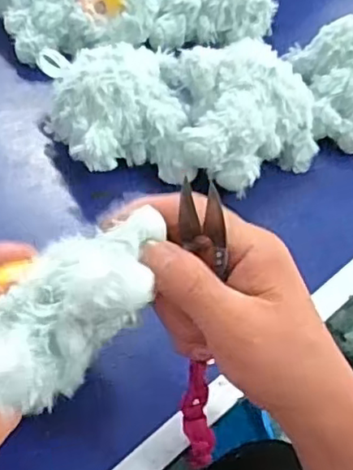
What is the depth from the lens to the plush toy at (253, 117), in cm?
48.0
